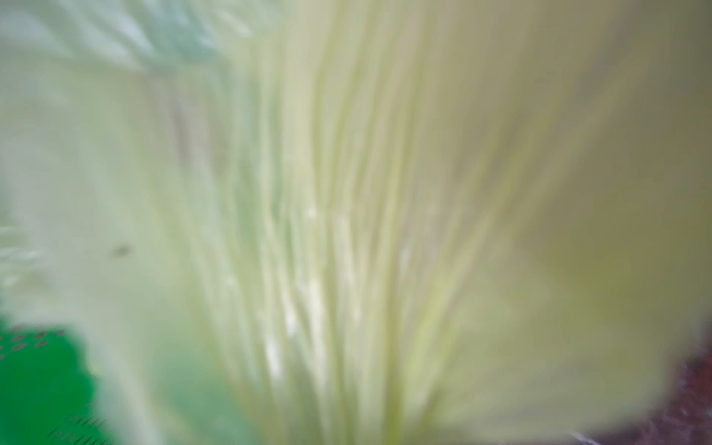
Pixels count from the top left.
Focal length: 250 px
For the spot at [317, 361] and the spot at [313, 409], which is farther from the camera? spot at [317, 361]
How far are the spot at [317, 361] and the spot at [279, 413] from each other (cm)? Roughly is fine. 4
depth of the spot at [388, 347]
In cm, please. Roughly is fine. 19
Find the real distance, not the image one, between the spot at [312, 356] and the spot at [313, 409]. In cm, please. Roughly is fine. 13
How far is the spot at [279, 413] from me, looking through this camera (cm)? Roughly is fine. 18
